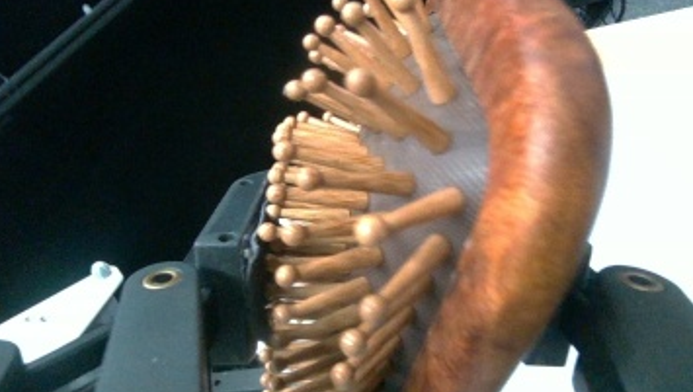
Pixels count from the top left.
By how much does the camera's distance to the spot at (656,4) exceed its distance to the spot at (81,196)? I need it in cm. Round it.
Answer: by 34 cm
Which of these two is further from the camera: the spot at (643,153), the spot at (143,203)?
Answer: Farther: the spot at (143,203)
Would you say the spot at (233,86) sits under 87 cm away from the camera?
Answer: no
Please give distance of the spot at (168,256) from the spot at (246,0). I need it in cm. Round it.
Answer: I'd say 73 cm.
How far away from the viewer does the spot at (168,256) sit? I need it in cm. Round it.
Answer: Estimated at 110 cm.
